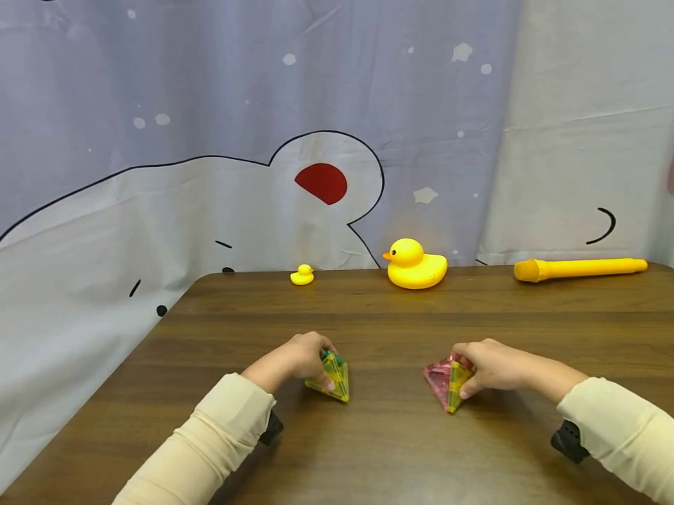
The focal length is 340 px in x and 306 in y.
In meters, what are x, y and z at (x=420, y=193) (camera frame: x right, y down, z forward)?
(0.166, -0.131, 0.687)

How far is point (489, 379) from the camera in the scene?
1.314 feet

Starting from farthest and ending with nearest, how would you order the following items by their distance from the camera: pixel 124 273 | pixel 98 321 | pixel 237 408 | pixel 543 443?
1. pixel 124 273
2. pixel 98 321
3. pixel 543 443
4. pixel 237 408

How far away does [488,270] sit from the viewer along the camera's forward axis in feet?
2.406

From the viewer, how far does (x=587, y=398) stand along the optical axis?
314 millimetres

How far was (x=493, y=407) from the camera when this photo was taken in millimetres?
447

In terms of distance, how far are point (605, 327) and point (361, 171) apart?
0.508m

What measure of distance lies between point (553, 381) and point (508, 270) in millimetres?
411

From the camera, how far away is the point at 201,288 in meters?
0.804

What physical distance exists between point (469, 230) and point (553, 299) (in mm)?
209

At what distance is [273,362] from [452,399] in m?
0.239

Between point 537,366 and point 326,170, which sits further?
point 326,170

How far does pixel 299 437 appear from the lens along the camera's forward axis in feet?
1.423

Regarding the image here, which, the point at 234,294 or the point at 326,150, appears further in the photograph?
the point at 234,294

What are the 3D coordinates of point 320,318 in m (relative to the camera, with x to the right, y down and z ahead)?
(-0.032, 0.138, 0.650)

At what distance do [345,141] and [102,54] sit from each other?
431 mm

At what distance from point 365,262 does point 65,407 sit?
59.2 cm

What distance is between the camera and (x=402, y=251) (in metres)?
0.686

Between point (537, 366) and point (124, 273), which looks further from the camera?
point (124, 273)

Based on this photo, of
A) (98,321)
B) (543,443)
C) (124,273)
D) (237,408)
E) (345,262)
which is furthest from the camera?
(345,262)

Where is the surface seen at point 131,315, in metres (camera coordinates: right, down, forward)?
(-0.404, 0.136, 0.673)

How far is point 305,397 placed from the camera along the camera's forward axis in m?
0.492

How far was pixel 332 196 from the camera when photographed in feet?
2.358
